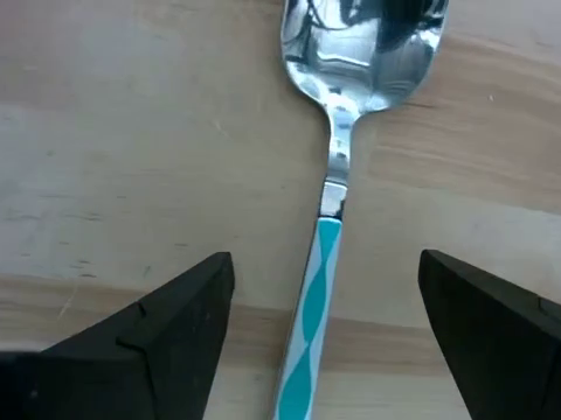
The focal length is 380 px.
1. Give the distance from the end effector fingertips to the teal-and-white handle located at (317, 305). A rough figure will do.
It's 1 cm.
